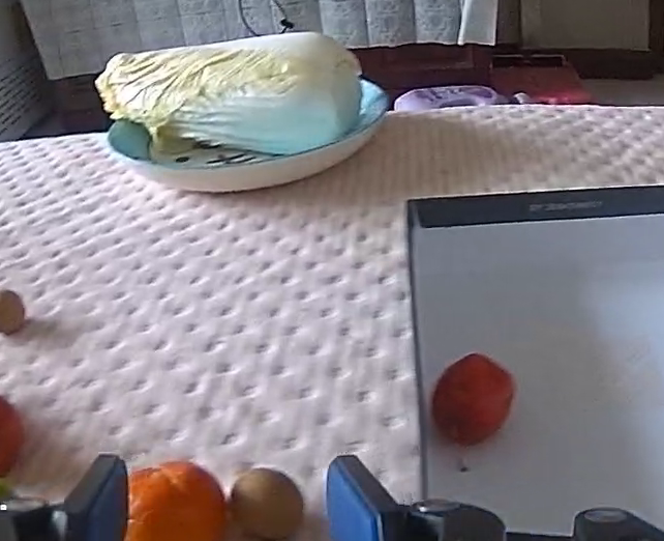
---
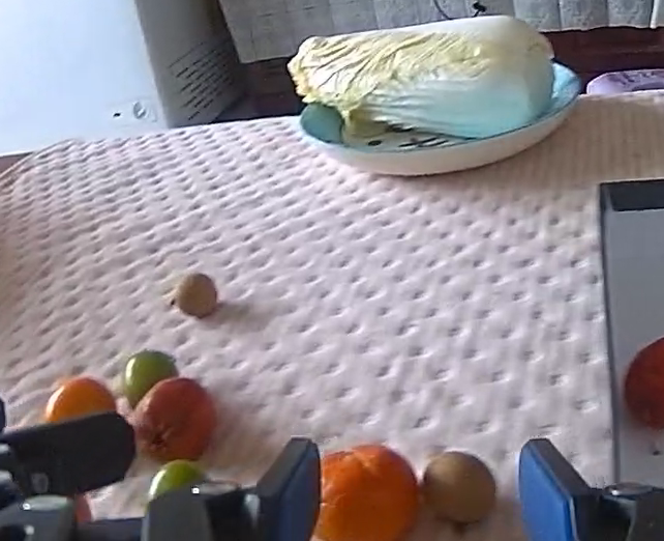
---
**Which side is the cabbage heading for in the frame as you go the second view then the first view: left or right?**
left

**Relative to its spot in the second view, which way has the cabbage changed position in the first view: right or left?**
left

